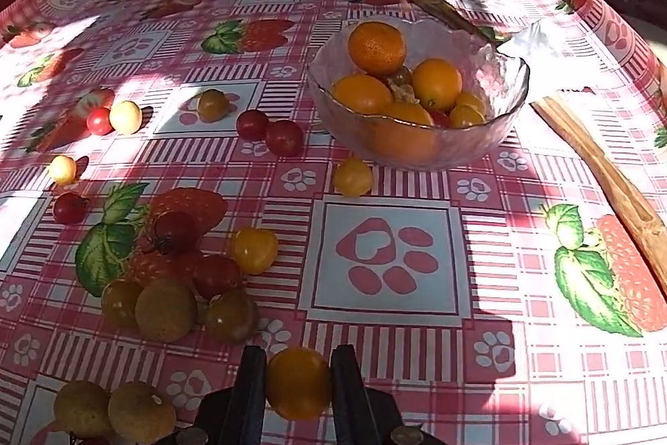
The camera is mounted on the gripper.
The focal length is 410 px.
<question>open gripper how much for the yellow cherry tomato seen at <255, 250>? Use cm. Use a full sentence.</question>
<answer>The width across the yellow cherry tomato seen at <255, 250> works out to 2.0 cm.</answer>
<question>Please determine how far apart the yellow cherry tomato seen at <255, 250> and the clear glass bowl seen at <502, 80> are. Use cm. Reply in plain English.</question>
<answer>Straight-line distance, the yellow cherry tomato seen at <255, 250> to the clear glass bowl seen at <502, 80>: 18.3 cm.</answer>
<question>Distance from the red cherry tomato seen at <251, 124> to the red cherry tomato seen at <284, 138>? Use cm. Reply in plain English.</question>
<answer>Straight-line distance, the red cherry tomato seen at <284, 138> to the red cherry tomato seen at <251, 124>: 2.7 cm.</answer>
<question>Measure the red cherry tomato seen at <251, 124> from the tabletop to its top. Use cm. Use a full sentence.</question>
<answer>As it sits, the red cherry tomato seen at <251, 124> is 1.6 cm tall.</answer>
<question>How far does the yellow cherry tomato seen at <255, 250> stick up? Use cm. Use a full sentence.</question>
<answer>As it sits, the yellow cherry tomato seen at <255, 250> is 1.8 cm tall.</answer>
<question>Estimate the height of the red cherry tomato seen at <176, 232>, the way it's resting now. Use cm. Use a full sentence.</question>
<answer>As it sits, the red cherry tomato seen at <176, 232> is 1.7 cm tall.</answer>
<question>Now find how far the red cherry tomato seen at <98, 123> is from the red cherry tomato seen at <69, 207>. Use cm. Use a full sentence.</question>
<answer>The direct distance between the red cherry tomato seen at <69, 207> and the red cherry tomato seen at <98, 123> works out to 8.5 cm.</answer>
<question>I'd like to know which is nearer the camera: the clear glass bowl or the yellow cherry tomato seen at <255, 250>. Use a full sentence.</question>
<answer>Looking at the clear glass bowl and the yellow cherry tomato seen at <255, 250>, what sits nearer the lens is the yellow cherry tomato.</answer>
